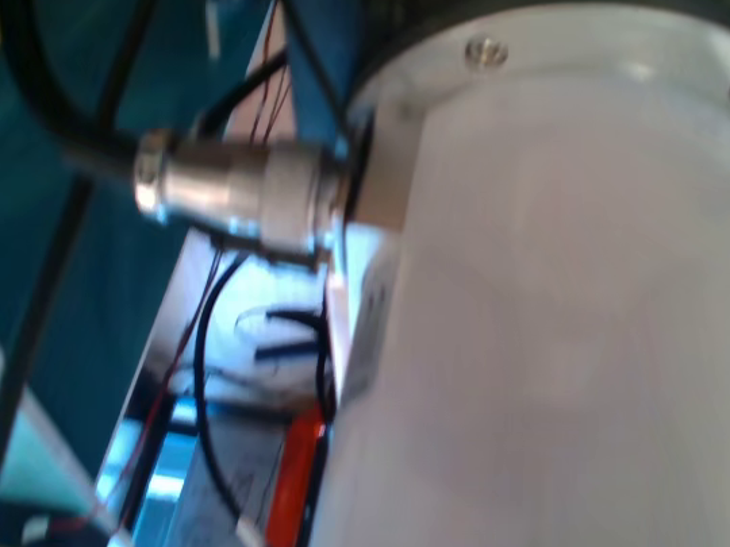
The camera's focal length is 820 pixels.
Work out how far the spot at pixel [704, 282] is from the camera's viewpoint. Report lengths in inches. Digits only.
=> 6
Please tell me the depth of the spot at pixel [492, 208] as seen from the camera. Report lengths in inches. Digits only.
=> 6
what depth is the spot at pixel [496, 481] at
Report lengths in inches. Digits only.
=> 5
